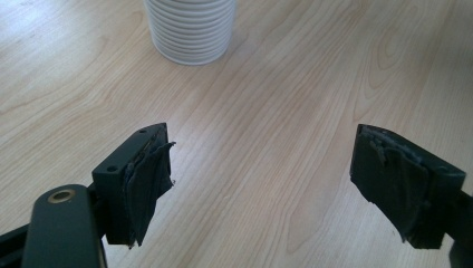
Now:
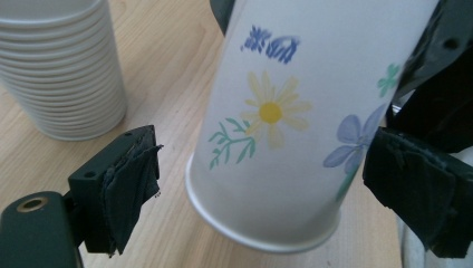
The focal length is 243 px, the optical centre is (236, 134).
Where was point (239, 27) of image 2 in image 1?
moved
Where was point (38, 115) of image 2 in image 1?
[163, 33]
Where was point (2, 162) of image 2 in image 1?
[129, 70]
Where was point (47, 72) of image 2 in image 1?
out of view
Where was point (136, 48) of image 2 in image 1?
out of view
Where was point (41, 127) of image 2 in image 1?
[161, 46]
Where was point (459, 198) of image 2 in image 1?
on the gripper
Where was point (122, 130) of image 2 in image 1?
[222, 63]
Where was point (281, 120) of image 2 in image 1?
moved
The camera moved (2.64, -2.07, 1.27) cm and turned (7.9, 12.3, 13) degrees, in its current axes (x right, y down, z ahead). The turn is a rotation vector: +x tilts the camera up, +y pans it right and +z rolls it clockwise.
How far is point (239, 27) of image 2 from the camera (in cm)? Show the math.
Match in image 1: it moved, so can't triangulate
Estimated depth ~ 6.8 cm
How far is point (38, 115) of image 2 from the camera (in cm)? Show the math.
Match in image 1: (163, 33)
Lens distortion: small
Without the rotation = (163, 33) rotated by (-7.9, -12.3, -13) degrees = (87, 88)
Disparity in x = 87 - 38 = 49 px
Pixels from centre = 87 - 236 = -149 px
Depth = (focal length * move right - pixels from centre * move ahead) / disparity = (243 * 2.64 - (-149) * 1.27) / 49 = (641.52 - (-189.23)) / 49 = 830.75 / 49 = 17.0 cm
